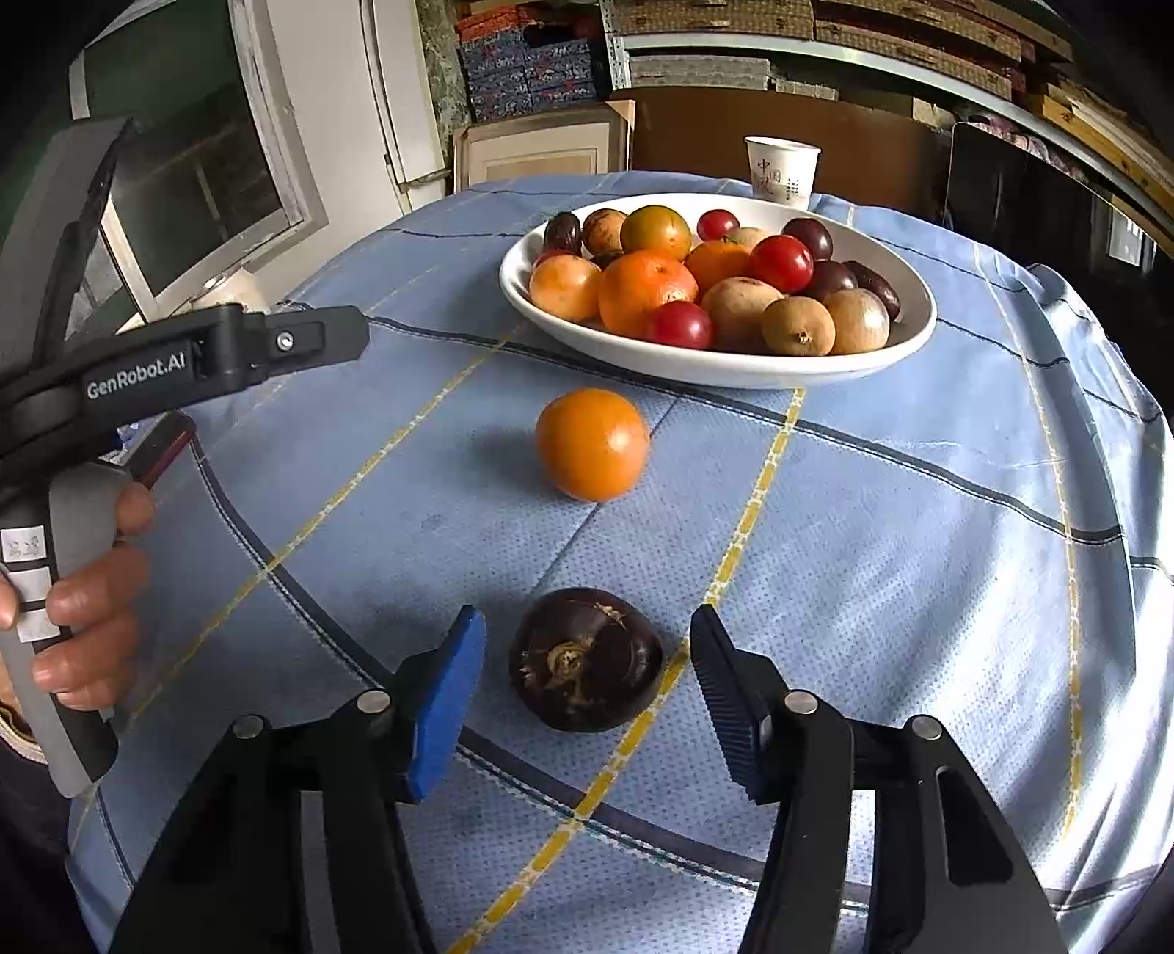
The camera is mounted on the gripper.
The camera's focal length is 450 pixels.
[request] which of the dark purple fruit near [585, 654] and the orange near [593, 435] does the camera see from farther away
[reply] The orange.
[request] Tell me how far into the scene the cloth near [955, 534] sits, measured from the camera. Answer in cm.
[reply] 13.4 cm.
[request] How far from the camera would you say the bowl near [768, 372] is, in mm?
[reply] 152 mm.
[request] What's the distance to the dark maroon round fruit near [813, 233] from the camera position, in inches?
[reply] 9.3 in.
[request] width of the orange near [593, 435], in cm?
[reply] 3.6 cm.
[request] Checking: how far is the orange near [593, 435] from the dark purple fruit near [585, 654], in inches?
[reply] 2.6 in.
